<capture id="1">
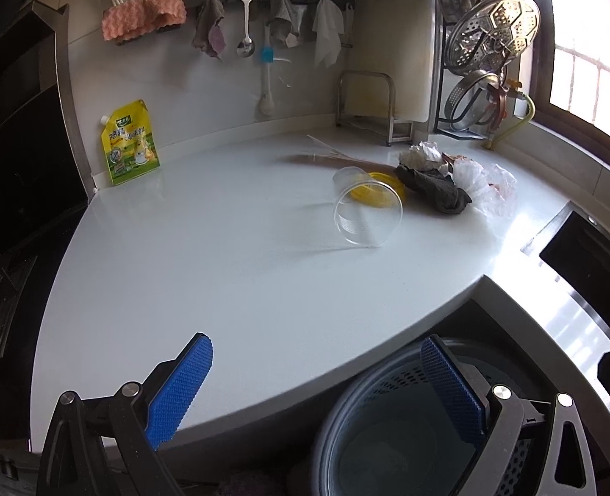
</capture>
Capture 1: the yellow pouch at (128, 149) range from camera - 46.5 cm
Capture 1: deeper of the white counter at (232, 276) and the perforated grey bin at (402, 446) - the perforated grey bin
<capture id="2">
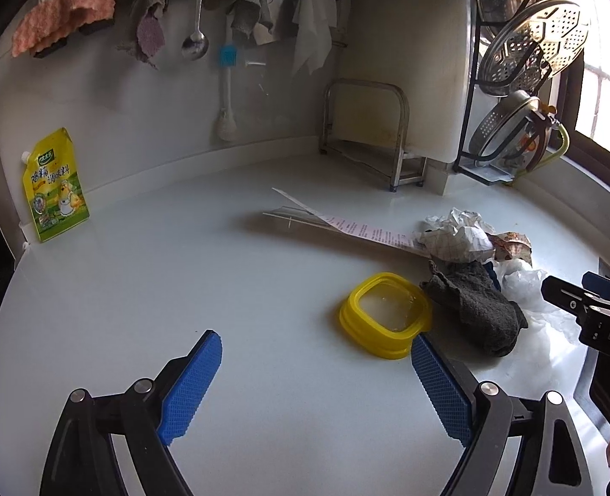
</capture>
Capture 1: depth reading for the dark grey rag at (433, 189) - 29.8 cm
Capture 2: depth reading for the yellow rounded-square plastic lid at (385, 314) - 20.5 cm
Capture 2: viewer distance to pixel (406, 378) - 15.7 cm
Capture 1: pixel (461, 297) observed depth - 21.8 cm
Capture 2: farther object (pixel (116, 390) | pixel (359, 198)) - pixel (359, 198)
